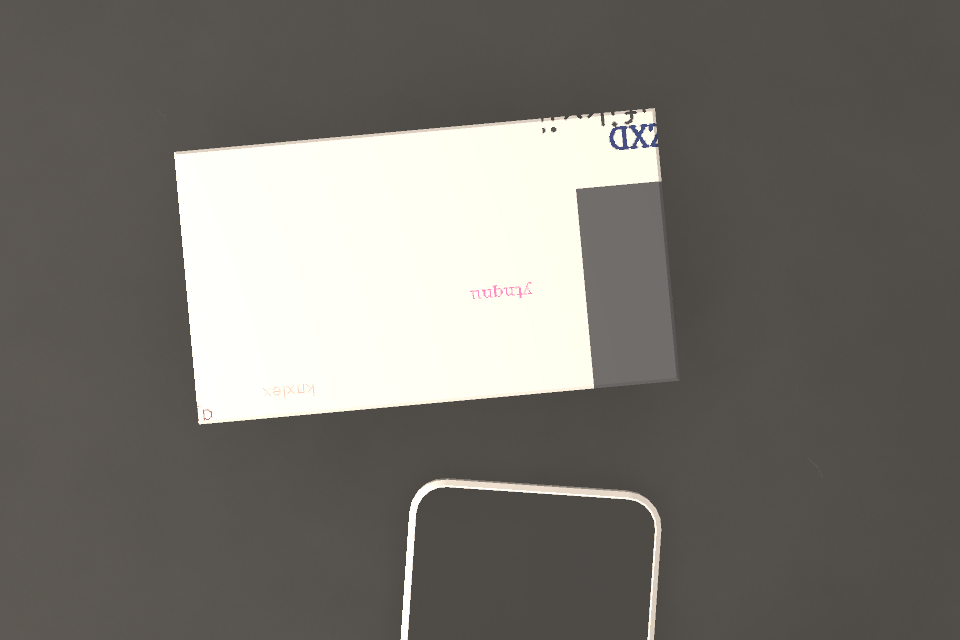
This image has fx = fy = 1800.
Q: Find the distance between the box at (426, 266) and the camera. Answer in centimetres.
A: roughly 44.5 cm
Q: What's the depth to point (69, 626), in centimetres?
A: roughly 52.4 cm
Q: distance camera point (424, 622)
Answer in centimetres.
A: roughly 51.6 cm
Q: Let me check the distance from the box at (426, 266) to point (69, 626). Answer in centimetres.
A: roughly 16.7 cm
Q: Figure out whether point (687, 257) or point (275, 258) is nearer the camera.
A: point (275, 258)
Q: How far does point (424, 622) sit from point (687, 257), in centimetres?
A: roughly 13.0 cm
